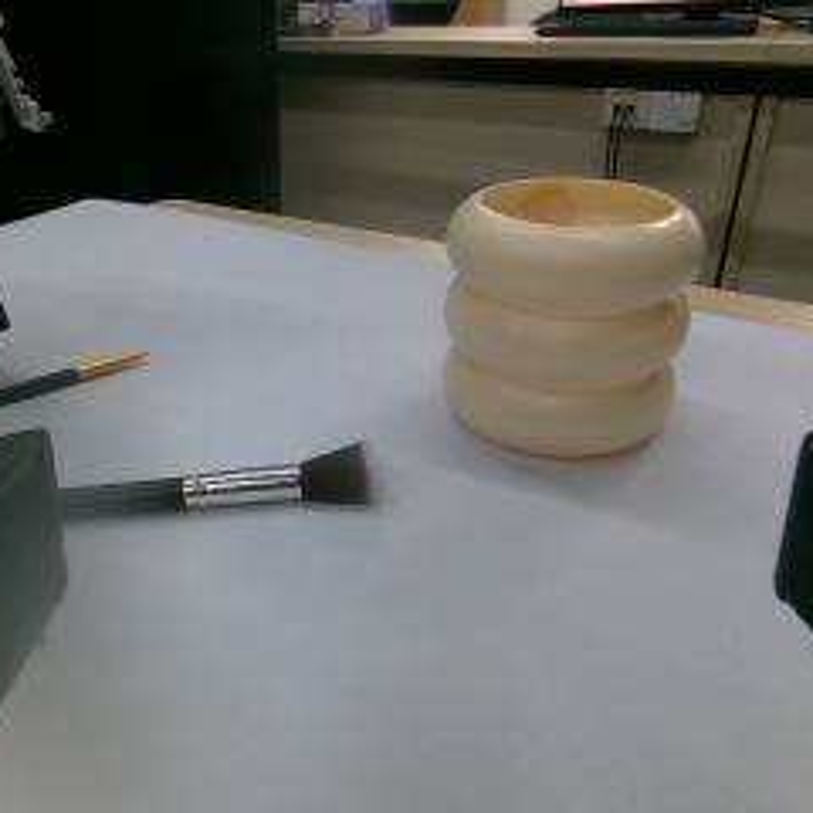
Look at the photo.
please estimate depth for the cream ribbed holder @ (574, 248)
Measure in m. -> approximately 0.267 meters
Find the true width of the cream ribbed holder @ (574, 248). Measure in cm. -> approximately 9.6 centimeters
